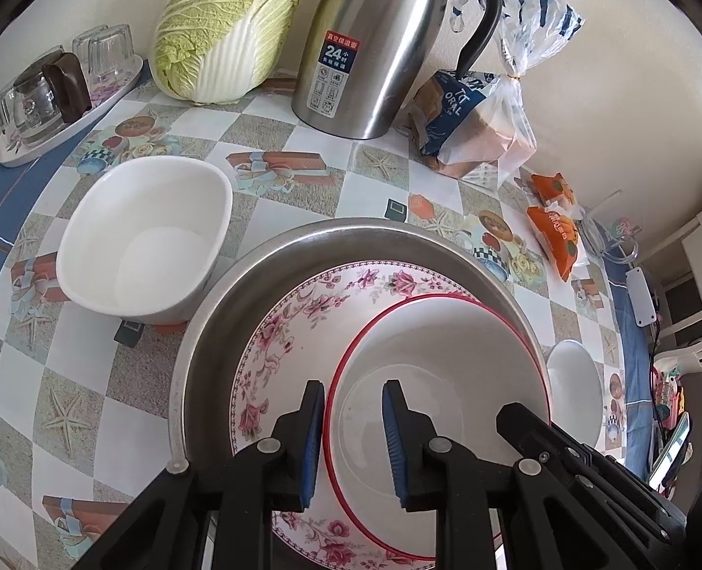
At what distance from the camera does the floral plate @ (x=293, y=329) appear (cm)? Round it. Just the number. 16
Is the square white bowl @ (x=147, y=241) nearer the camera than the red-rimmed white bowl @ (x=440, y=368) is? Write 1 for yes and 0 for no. 0
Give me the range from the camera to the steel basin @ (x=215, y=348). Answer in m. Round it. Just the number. 0.13
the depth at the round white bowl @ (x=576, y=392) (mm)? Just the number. 217
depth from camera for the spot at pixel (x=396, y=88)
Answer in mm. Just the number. 261
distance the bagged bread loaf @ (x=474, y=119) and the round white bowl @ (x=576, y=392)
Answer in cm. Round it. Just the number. 29
